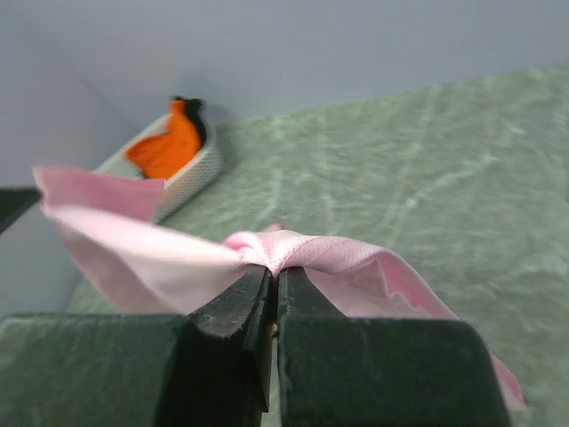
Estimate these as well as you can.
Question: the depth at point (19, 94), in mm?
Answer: 761 mm

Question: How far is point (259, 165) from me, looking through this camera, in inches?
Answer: 30.3 in

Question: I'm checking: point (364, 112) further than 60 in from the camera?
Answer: no

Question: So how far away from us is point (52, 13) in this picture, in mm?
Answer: 733 mm

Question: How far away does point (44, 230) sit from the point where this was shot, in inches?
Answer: 31.1 in

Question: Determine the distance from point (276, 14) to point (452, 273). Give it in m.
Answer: 0.534 m

